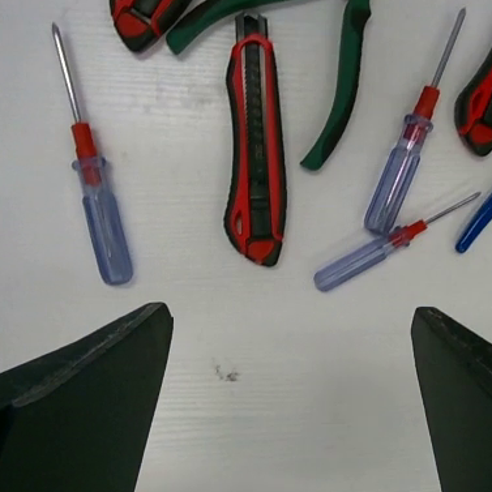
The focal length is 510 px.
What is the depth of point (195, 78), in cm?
32.8
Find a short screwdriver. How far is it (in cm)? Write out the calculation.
Location: (99, 200)
Endpoints: (55, 24), (119, 283)
Size in the image = √((119 − 55)² + (283 − 24)²) = 267 px
Real size ≈ 16.6 cm
Distance = focal length × real size / size in the image = 510 × 16.6 / 267 = 31.7 cm
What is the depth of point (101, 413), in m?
0.10
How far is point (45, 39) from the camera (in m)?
0.32
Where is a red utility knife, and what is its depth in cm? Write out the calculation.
Location: (256, 210)
Endpoints: (254, 261), (259, 16)
Size in the image = √((259 − 254)² + (261 − 16)²) = 245 px
Real size ≈ 15.3 cm
Distance = focal length × real size / size in the image = 510 × 15.3 / 245 = 31.8 cm
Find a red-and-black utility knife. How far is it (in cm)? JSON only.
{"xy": [488, 106], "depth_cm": 33.2}
